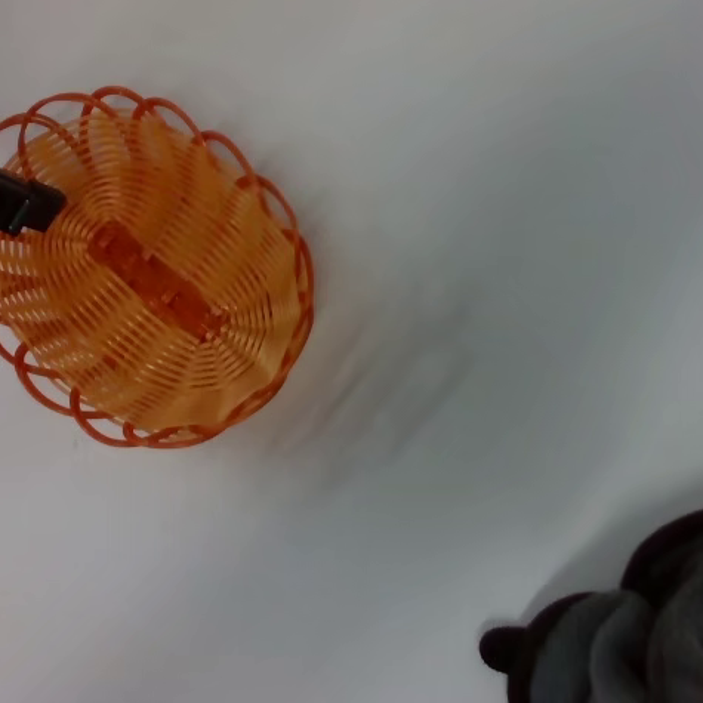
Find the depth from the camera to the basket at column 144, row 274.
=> It's roughly 341 mm from the lens.
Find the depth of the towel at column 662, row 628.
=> It's roughly 271 mm from the lens.
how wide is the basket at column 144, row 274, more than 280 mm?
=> no
